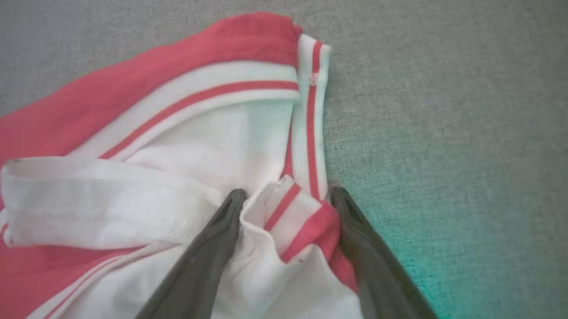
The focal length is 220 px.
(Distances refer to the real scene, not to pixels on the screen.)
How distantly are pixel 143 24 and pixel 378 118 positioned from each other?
15.0 cm

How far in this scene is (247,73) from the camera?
3.72 inches

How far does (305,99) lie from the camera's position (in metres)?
0.101

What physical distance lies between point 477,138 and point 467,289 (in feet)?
0.208

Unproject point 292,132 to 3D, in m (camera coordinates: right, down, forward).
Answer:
(0.003, -0.021, 0.101)

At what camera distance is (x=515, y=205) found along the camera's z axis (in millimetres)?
87

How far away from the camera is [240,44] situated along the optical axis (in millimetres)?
94

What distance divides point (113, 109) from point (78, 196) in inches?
1.78

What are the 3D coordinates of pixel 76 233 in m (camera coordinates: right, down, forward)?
(-0.091, 0.024, 0.092)

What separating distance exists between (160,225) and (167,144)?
1.50 inches

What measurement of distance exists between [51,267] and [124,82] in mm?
96

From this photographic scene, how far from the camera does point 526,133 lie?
3.54 inches

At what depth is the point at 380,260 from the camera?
6.9 centimetres

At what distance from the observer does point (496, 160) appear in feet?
0.295

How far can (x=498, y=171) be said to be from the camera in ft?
0.293

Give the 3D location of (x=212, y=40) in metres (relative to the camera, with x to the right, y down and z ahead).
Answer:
(-0.033, -0.062, 0.098)

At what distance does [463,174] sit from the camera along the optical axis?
91 mm

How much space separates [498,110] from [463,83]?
0.063ft
